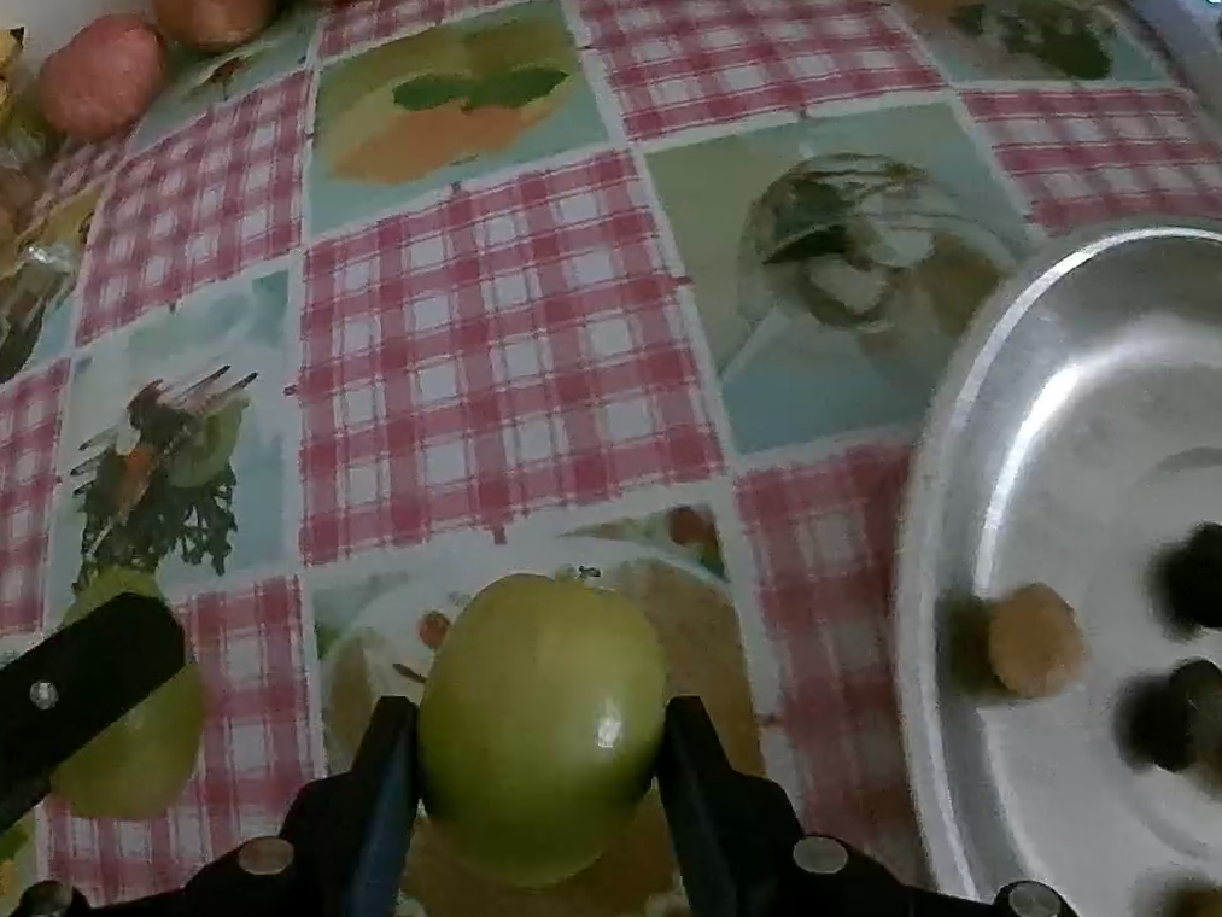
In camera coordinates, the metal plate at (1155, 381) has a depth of 15.6 cm.
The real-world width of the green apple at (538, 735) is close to 3.5 cm.
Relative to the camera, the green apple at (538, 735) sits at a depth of 9.9 cm.
